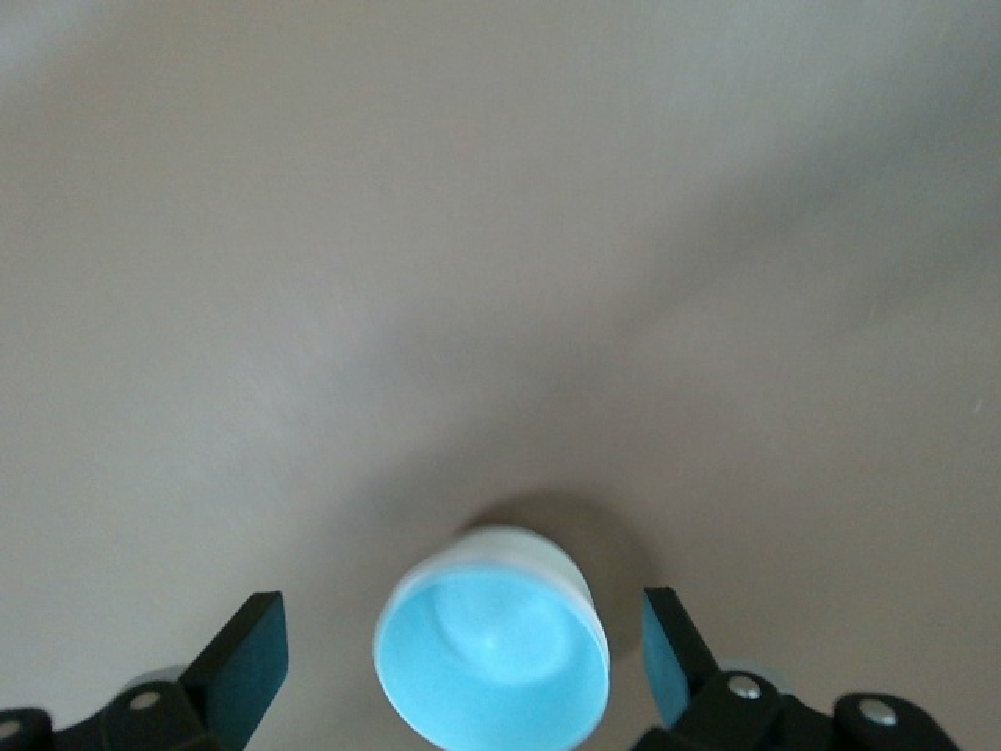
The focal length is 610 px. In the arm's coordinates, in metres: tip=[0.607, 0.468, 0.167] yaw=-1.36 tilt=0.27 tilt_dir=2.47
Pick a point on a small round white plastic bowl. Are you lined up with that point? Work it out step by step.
Small round white plastic bowl: pixel (491, 645)
Where the gripper would land: (545, 407)
Error right in the image ≈ -0.024 m
Error up in the image ≈ -0.130 m
Image right, in the arm's axes = (cos(yaw), sin(yaw)) = (cos(-1.36), sin(-1.36)) = (0.209, -0.978)
Image up, in the arm's axes = (-sin(yaw), cos(yaw)) = (0.978, 0.209)
Move = error right × image right + error up × image up = -0.024 × (0.209, -0.978) + (-0.130) × (0.978, 0.209) = (-0.132, -0.004) m
New position = tip + move = (0.607, 0.468) + (-0.132, -0.004) = (0.475, 0.464) m
Distance to move = √((-0.132)² + (-0.004)²) = 0.132 m
Lined up (within 0.02 m)? 0.132 ≥ 0.02, so no
